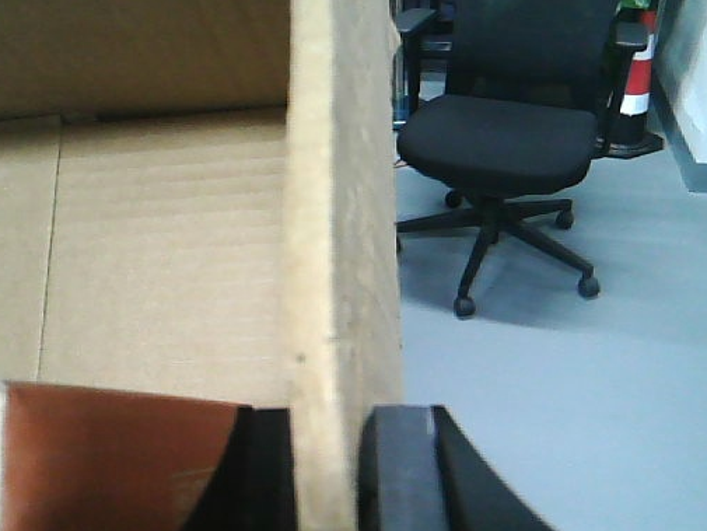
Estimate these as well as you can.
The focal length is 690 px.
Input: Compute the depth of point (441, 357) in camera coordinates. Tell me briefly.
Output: From the lens, point (441, 357) is about 1751 millimeters away.
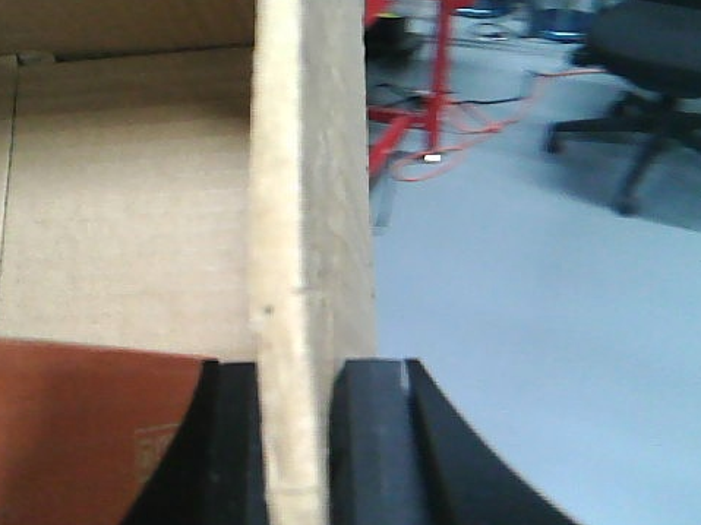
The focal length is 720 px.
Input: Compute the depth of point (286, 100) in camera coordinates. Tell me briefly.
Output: From the lens, point (286, 100) is about 93 millimeters away.
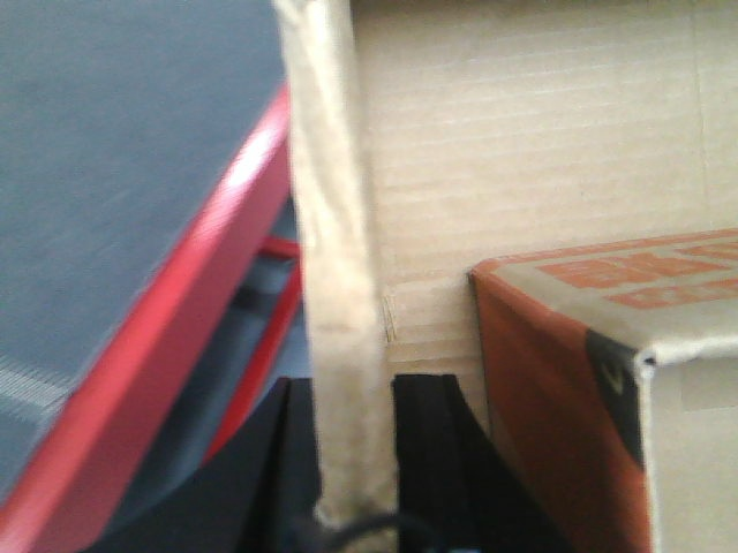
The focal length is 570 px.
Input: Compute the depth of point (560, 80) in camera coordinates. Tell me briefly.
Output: From the lens, point (560, 80) is about 238 millimeters away.
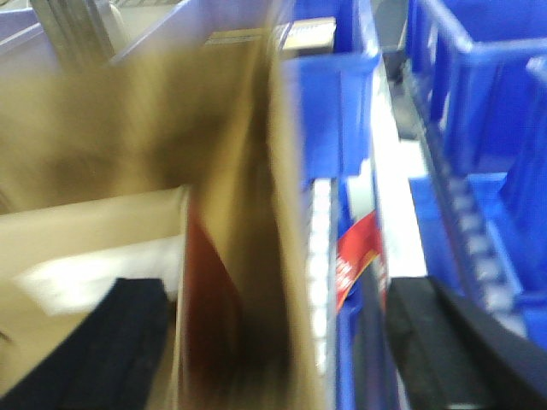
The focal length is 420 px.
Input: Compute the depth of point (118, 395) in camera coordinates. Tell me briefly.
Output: From the lens, point (118, 395) is about 80 millimeters away.
